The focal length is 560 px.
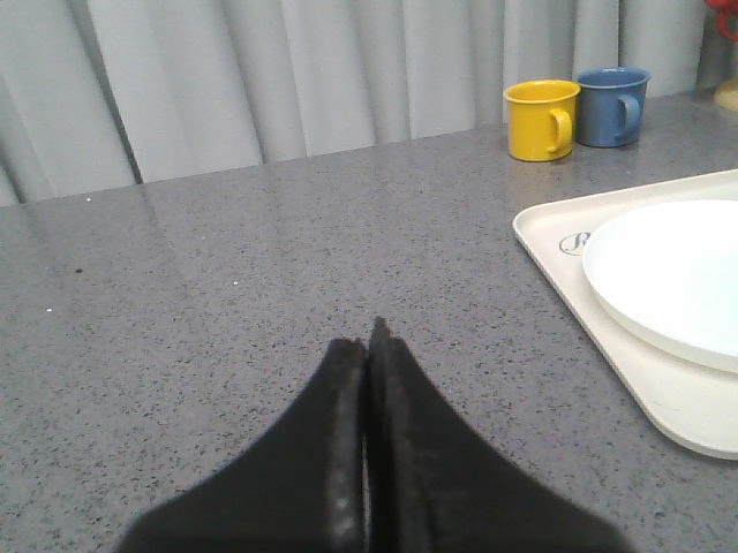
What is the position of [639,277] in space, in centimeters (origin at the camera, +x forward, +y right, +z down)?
(40.0, 18.9, 1.8)

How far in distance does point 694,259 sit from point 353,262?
25.6 centimetres

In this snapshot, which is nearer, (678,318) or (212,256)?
(678,318)

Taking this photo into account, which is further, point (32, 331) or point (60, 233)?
point (60, 233)

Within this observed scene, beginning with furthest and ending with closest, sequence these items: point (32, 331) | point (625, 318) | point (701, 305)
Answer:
point (32, 331), point (701, 305), point (625, 318)

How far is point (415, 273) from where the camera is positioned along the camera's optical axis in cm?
44.8

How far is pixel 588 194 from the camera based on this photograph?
529mm

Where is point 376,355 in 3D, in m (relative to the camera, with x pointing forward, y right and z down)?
(0.115, 0.001, 0.021)

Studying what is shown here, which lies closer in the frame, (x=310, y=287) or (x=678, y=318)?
(x=678, y=318)

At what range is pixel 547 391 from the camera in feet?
1.064

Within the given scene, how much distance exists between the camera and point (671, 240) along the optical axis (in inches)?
16.95

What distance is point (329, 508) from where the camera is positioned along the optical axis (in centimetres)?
6.3

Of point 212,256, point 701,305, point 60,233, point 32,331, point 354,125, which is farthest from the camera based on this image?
point 354,125

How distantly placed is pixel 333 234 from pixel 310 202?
8.6cm

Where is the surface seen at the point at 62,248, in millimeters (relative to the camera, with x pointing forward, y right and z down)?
(579, -312, -3)

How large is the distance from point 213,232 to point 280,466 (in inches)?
20.28

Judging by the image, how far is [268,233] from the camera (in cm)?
54.5

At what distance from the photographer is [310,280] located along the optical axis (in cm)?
46.0

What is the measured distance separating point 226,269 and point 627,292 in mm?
320

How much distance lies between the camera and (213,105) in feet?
2.207

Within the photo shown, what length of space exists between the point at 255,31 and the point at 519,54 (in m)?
0.315

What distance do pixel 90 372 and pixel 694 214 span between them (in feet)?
1.504

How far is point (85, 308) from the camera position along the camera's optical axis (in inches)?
18.49
